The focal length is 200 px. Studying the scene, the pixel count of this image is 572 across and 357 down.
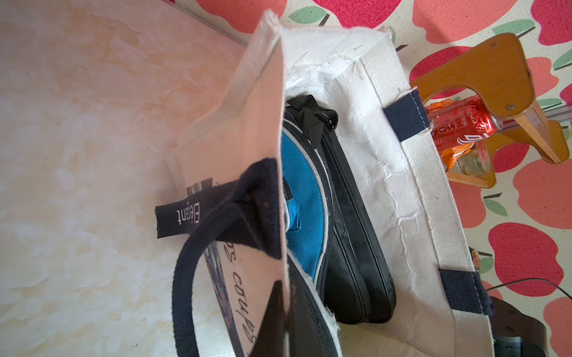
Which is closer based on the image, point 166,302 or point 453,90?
point 166,302

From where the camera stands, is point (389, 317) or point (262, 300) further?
point (389, 317)

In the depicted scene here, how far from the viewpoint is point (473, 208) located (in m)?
0.69

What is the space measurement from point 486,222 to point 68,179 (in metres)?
1.03

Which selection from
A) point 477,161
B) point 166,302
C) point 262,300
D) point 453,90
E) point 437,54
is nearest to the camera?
point 262,300

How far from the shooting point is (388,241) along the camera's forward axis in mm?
245

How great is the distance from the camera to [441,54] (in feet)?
1.45

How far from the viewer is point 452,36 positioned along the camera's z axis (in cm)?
40.2

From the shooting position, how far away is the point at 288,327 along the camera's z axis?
0.07m

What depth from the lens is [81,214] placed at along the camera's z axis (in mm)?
232

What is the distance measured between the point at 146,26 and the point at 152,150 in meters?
0.19

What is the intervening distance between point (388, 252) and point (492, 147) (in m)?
0.67

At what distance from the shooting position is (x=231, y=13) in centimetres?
37.2

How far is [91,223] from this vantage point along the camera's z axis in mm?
236

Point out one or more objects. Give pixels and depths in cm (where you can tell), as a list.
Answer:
- lighter blue case [305, 198]: 19.0 cm
- navy handle [186, 278]

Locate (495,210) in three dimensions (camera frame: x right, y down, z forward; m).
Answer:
(0.690, 0.105, 0.647)

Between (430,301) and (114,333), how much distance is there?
0.36 meters

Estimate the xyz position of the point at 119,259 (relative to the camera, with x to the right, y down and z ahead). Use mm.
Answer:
(-198, 96, 243)
